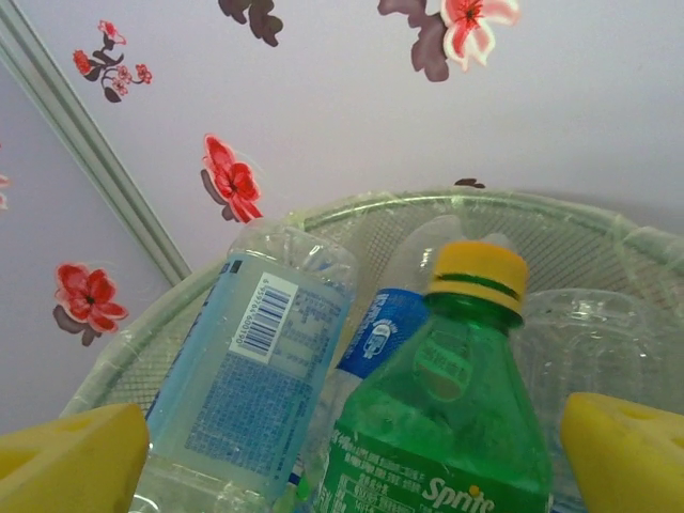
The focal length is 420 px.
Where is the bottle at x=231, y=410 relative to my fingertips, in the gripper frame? left by 4.0 cm, down by 3.4 cm, forward by 3.6 cm
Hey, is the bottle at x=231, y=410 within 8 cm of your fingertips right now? yes
